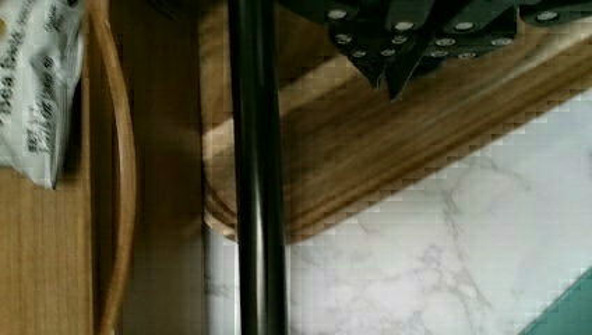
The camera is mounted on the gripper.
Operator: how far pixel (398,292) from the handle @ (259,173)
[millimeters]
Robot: Looks like 126 millimeters.
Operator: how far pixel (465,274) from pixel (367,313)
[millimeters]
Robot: Looks like 63 millimeters.
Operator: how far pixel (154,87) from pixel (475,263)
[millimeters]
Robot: Looks like 205 millimeters.
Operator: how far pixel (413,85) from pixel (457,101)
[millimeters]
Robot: Looks like 26 millimeters.
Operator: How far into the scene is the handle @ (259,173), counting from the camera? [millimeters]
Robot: I'd say 195 millimeters.
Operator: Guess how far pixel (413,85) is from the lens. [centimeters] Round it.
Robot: It's about 26 centimeters away.
